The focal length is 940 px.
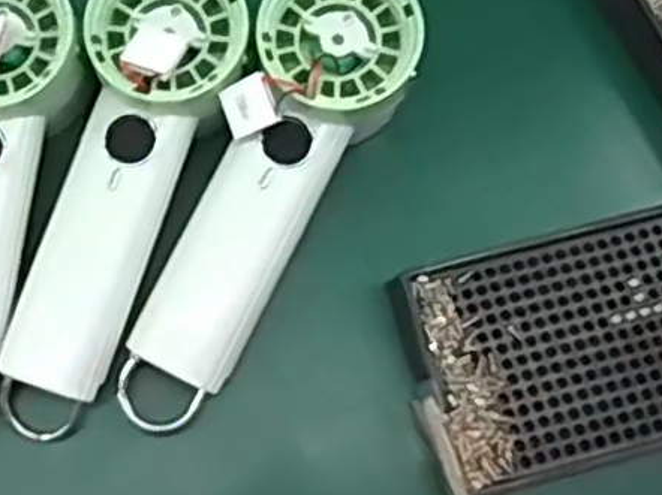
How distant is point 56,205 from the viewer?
1.216 feet

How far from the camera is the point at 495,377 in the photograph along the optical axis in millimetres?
385

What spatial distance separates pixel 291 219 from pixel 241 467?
111 mm

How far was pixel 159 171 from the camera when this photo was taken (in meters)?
0.370

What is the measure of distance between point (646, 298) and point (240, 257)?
165 mm

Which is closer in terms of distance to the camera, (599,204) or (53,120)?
(53,120)

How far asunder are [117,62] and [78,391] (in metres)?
0.128

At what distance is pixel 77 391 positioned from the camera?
1.161 feet

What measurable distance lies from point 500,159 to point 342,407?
0.446 feet

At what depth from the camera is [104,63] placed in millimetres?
357

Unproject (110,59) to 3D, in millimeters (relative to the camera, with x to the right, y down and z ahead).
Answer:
(-86, -74, 359)

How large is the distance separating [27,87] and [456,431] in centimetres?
21.0

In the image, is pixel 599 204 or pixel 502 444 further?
pixel 599 204

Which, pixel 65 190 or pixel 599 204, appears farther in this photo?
pixel 599 204

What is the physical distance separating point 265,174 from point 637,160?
0.174 m

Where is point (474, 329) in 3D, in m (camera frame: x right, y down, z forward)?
(0.056, 0.032, 0.390)

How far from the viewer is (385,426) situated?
0.413 metres

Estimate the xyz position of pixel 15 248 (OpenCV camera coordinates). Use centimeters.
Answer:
(-12.6, 0.1, 36.6)

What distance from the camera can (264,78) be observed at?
35.7 centimetres

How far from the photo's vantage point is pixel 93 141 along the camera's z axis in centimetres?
37.1

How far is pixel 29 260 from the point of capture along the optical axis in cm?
36.7
